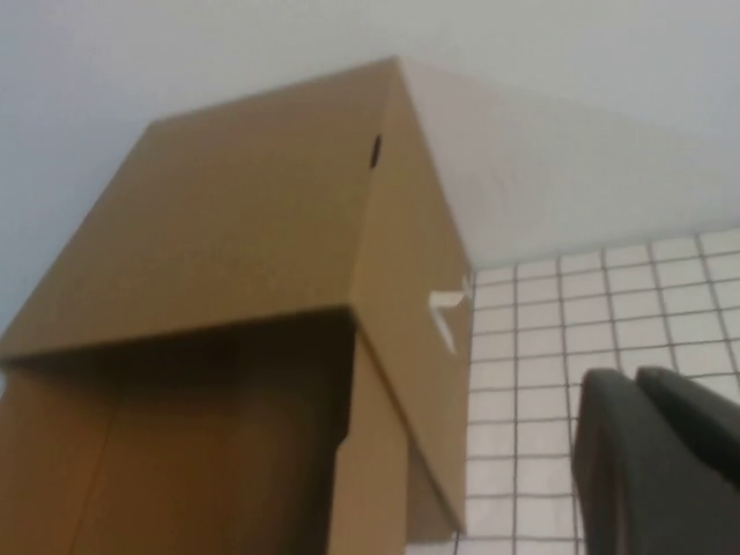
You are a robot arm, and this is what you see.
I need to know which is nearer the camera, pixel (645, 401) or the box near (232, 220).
Pixel (645, 401).

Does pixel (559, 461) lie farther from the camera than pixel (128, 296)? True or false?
True.

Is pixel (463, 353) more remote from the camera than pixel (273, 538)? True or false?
True.

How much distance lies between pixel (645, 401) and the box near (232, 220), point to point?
Roughly 451 mm.

